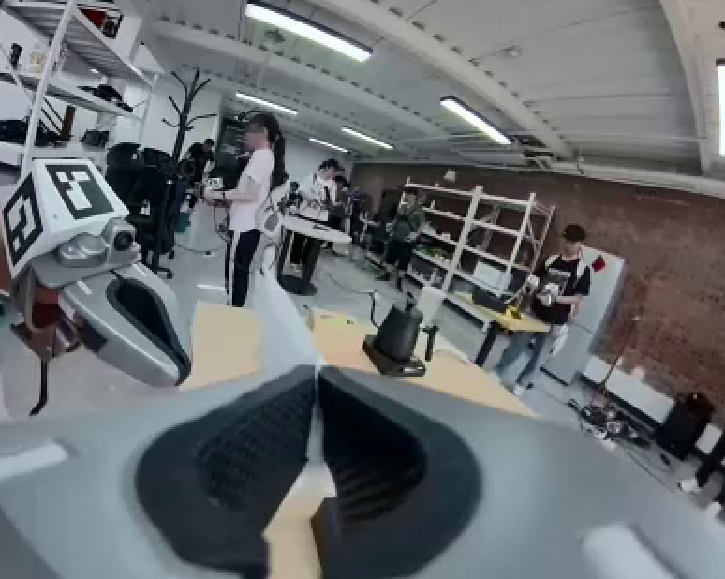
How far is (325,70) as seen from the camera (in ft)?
10.44

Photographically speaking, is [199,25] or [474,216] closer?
[199,25]

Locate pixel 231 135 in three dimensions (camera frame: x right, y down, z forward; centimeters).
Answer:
(-274.6, -319.3, 493.3)

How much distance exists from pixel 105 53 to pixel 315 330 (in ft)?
8.54

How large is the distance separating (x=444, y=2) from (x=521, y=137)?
2.71m

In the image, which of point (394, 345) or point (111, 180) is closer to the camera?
point (394, 345)

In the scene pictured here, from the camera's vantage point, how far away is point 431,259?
5031mm

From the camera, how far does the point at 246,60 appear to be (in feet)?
9.37

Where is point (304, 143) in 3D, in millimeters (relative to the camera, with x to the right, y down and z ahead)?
(-1071, -2775, 4810)

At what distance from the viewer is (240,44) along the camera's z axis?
2.61 m

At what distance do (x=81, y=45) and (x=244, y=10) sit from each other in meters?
1.75

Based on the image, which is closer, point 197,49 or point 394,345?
point 394,345

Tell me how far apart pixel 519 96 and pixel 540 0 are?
1559 millimetres

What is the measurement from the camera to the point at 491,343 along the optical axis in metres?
2.33

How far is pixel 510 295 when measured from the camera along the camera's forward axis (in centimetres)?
396.7

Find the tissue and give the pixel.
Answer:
[278,302]

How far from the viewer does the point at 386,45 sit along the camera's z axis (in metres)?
2.26

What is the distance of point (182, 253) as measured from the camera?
2924 millimetres
